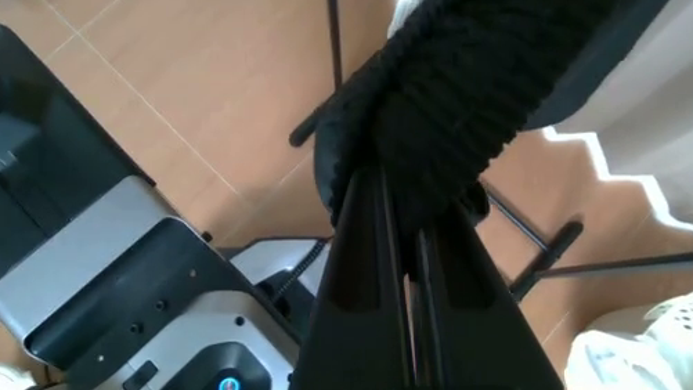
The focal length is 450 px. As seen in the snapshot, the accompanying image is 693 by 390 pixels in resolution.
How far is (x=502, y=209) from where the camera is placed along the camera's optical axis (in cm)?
125.8

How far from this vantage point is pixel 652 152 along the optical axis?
1076 mm

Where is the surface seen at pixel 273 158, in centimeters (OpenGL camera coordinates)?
(-21.2, 10.9, -133.1)

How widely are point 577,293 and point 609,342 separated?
1.065 ft

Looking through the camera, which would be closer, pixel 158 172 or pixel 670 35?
pixel 670 35

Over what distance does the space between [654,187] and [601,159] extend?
16.6 centimetres

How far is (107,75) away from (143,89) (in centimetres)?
12.9

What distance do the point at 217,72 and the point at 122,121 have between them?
0.321m

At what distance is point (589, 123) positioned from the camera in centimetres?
121.7

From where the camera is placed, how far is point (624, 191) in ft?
4.165

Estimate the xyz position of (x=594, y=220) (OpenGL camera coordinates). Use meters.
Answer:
(0.712, -0.073, -1.254)

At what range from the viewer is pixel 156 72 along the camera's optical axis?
140.8cm

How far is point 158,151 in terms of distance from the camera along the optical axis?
53.05 inches

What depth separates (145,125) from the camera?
1.367 meters

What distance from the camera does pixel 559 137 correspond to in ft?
4.288

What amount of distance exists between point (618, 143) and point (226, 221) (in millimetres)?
1111

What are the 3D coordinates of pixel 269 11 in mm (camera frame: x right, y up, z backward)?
(-247, 592, -1442)

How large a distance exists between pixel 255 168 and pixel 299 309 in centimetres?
50.0

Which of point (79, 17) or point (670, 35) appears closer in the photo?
point (670, 35)

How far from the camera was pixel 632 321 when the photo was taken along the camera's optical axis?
37.79 inches

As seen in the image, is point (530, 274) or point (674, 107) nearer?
point (674, 107)
